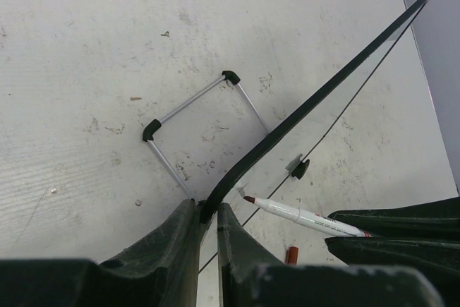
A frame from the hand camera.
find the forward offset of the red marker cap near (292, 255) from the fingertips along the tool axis 91 millimetres
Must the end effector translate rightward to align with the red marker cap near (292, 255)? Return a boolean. True
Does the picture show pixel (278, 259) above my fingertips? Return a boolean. False
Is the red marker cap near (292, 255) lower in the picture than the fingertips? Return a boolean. True
